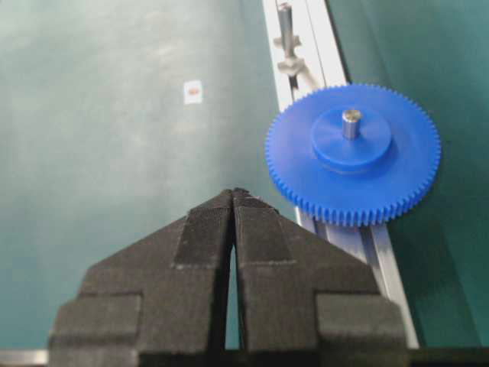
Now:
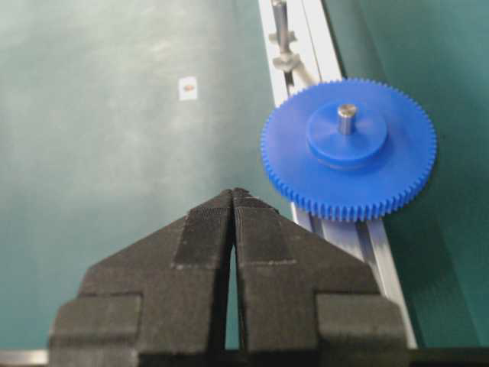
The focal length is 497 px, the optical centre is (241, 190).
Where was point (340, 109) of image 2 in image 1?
[344, 114]
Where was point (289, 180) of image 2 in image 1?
[294, 184]
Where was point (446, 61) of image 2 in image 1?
[451, 67]
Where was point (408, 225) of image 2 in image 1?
[412, 230]
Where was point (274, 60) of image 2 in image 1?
[279, 64]
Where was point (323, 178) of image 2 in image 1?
[327, 183]
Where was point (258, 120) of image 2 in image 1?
[263, 124]
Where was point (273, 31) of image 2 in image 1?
[278, 36]
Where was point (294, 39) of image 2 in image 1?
[299, 43]
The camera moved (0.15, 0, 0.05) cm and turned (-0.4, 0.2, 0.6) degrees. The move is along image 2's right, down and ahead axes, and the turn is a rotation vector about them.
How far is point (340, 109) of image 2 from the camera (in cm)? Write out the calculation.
In image 1: (344, 114)
Lens distortion: small
With the camera's turn undone = (344, 114) rotated by (0.4, -0.2, -0.6) degrees = (341, 109)
Disparity in x = 341 - 340 = 1 px, too small to triangulate
Estimated depth ~ 32.1 cm
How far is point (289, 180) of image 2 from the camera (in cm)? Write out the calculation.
In image 1: (294, 184)
Lens distortion: small
With the camera's turn undone = (294, 184) rotated by (0.4, -0.2, -0.6) degrees = (292, 180)
Disparity in x = 292 - 289 = 3 px, too small to triangulate
Estimated depth ~ 32.3 cm
